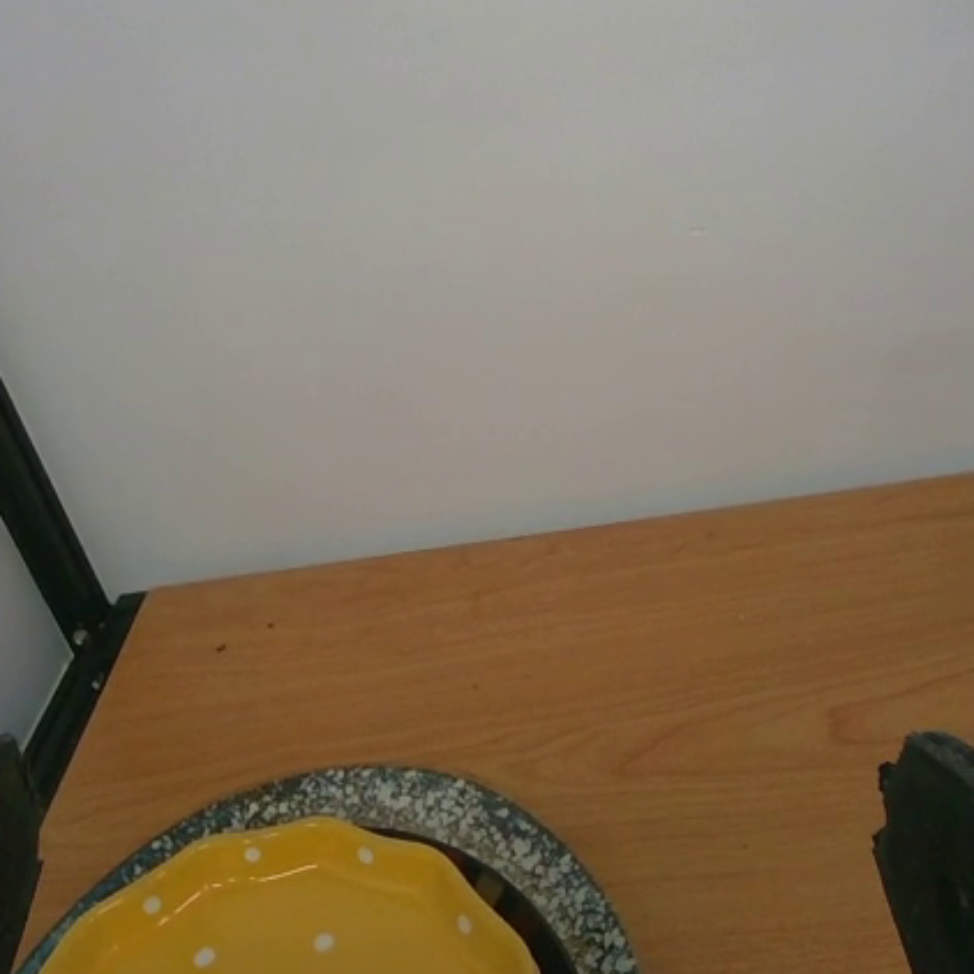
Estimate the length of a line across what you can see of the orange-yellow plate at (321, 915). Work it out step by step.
True size ≈ 16.0 cm
Opposite edges: (81, 916), (497, 916)
Size in pixels = 497 − 81 = 416 px
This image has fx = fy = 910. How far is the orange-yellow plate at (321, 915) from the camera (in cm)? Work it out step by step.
Depth = focal length × true size / size in pixels = 910 × 16.0 / 416 = 35.0 cm
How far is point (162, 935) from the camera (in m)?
0.35
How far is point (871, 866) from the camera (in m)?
0.37
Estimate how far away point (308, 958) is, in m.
0.34
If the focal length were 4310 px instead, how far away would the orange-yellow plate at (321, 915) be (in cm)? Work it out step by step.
Depth = focal length × true size / size in pixels = 4310 × 16.0 / 416 = 165.8 cm
